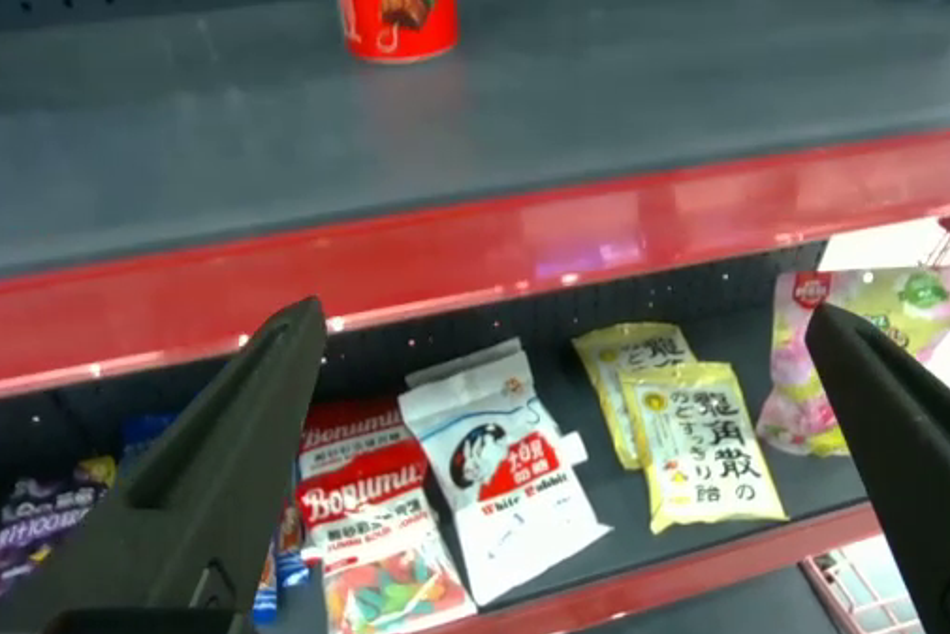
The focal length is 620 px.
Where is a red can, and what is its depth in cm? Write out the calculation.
Location: (401, 31)
Edges: (345, 31), (458, 31)
Size in the image = 458 − 345 = 113 px
True size ≈ 6.4 cm
Distance = focal length × true size / size in the image = 620 × 6.4 / 113 = 35.1 cm
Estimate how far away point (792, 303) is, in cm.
56.0
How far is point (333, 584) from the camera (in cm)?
53.5
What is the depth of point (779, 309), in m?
0.561
